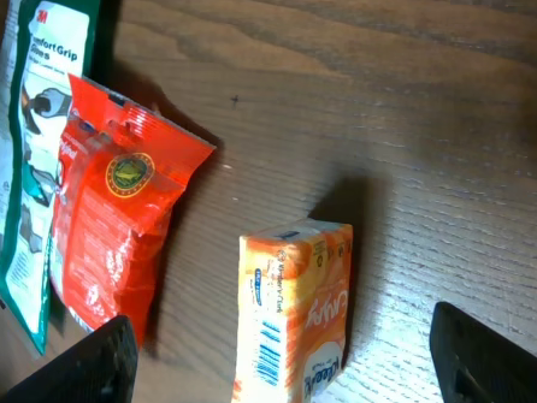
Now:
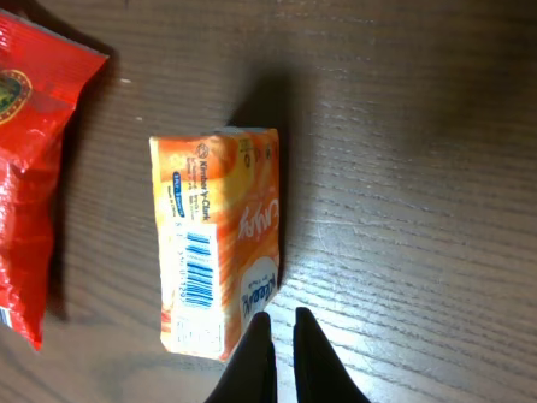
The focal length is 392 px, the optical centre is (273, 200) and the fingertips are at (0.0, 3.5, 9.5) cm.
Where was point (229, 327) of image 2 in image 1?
out of view
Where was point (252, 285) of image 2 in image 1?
[315, 367]
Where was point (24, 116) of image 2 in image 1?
[146, 192]
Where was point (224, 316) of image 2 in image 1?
[287, 397]
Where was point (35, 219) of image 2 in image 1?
[143, 272]
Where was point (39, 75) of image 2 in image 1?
[161, 159]
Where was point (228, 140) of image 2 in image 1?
[304, 246]
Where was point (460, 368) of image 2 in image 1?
out of view
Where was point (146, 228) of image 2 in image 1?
[230, 292]
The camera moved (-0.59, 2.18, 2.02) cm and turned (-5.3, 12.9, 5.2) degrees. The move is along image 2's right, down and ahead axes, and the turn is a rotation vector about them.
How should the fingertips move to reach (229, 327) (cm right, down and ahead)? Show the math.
Same point in image 1: out of view, so can't triangulate
Depth by eye ≈ 12.8 cm
Right of the camera = (x - centre x) * depth / focal length = (229 - 273) * 12.8 / 392 = -1.4 cm
Down from the camera = (y - centre y) * depth / focal length = (327 - 200) * 12.8 / 392 = 4.1 cm
From the fingertips = (right, down, depth) - fingertips = (-1.4, 4.1, 12.8) - (0.0, 3.5, 9.5) = (-1.4, 0.6, 3.3) cm
Between the fingers? no
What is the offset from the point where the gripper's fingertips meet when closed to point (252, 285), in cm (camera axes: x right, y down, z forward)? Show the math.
Same point in image 1: (315, 367)
Lens distortion: small
Corrected for the turn = (315, 367) rotated by (5.3, -12.9, -5.2) degrees = (239, 325)
Disparity in y = 325 - 285 = 40 px
Pixels from centre = 325 - 200 = 125 px
Depth = (focal length * move down - pixels from centre * move ahead) / disparity = (392 * 2.18 - 125 * 2.02) / 40 = (854.56 - 252.5) / 40 = 602.06 / 40 = 15.1 cm
Right of the camera = (x - centre x) * depth / focal length = (252 - 273) * 15.1 / 392 = -0.8 cm
Down from the camera = (y - centre y) * depth / focal length = (285 - 200) * 15.1 / 392 = 3.3 cm
From the fingertips = (right, down, depth) - fingertips = (-0.8, 3.3, 15.1) - (0.0, 3.5, 9.5) = (-0.8, -0.2, 5.6) cm
Between the fingers? no
